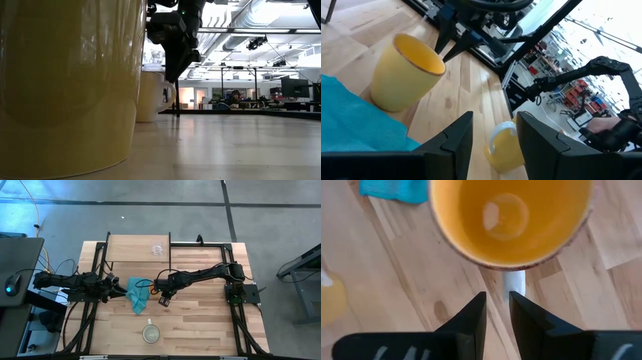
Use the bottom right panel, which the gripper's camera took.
Question: Determine whether the spot at pixel (456, 285) is positioned at a distance of less than 30 centimetres from the camera.
Answer: Yes.

Question: How far does the camera sit from the spot at pixel (344, 209) in cm?
Answer: 20.1

Question: The spot at pixel (358, 282) — depth in cm?
Answer: 20.9

